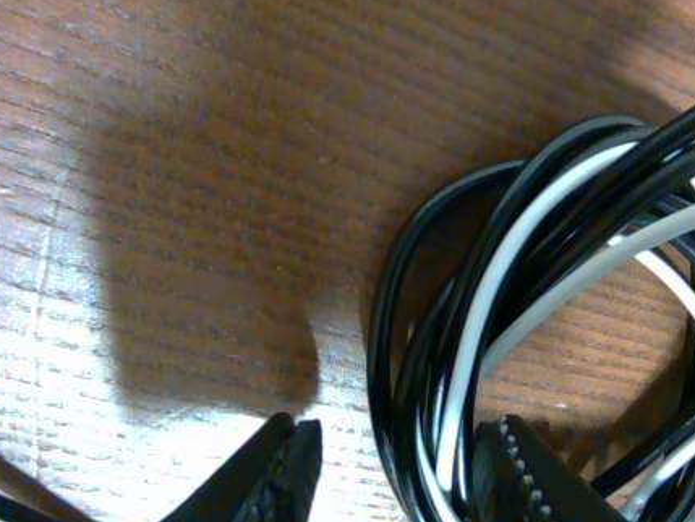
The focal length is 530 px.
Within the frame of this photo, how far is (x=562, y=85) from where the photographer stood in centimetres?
9.3

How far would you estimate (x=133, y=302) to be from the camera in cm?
9.2

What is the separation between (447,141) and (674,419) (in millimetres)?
79

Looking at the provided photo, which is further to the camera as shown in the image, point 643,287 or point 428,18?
point 643,287

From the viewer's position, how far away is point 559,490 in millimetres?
63

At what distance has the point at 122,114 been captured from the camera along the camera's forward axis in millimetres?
84

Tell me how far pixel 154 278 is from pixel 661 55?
0.333ft

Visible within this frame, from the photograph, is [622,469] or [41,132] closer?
[41,132]

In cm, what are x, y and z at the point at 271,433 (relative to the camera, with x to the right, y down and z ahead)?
(-1.2, 2.7, 8.4)

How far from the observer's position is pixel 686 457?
0.351 ft

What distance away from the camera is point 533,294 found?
0.095 m

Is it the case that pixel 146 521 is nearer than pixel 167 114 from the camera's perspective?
No

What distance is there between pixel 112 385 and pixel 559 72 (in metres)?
0.098

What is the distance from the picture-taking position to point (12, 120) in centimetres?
8.2

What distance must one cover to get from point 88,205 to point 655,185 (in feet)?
0.311

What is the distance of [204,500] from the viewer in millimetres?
65

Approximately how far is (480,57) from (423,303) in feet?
0.151

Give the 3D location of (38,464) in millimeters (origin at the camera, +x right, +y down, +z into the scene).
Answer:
(-54, 36, 98)

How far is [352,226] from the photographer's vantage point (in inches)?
3.73

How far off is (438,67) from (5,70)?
6.5 cm

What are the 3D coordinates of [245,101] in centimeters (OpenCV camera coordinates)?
(-1.6, -2.6, 8.6)
